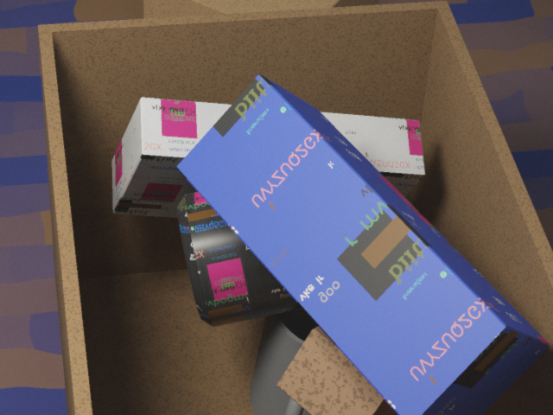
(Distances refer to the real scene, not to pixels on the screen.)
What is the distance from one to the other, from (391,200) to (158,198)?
0.21 m

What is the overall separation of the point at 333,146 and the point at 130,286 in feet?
1.07

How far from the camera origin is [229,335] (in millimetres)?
1063

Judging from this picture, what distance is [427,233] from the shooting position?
2.641 feet

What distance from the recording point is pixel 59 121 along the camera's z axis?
885 millimetres

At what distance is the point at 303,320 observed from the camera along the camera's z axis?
3.333ft

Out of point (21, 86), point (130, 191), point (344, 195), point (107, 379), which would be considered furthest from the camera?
point (21, 86)

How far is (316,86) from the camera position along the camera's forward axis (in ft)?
3.32

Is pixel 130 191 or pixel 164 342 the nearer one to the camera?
pixel 130 191

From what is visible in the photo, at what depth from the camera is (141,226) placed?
1.07 metres

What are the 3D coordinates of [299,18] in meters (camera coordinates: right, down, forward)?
(0.014, -0.119, 0.972)

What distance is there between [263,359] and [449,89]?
20.6cm

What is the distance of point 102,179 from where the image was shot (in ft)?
3.40

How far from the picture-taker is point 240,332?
1.07 meters

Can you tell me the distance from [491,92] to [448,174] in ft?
1.00

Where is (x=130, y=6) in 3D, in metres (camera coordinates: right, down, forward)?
(-0.127, -0.174, 1.342)

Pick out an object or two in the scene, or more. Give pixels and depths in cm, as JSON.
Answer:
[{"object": "box", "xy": [359, 257], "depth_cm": 78.2}]

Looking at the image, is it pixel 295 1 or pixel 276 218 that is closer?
pixel 276 218
